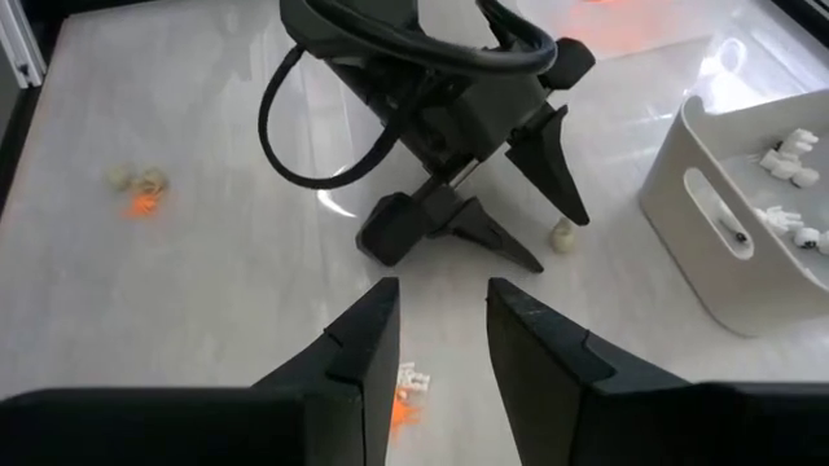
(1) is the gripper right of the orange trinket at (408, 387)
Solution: Yep
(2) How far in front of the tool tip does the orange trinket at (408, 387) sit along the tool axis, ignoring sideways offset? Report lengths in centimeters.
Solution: Roughly 10.2 cm
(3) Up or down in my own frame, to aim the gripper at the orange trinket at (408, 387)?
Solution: Down
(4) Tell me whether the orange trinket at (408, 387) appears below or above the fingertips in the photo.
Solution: Below
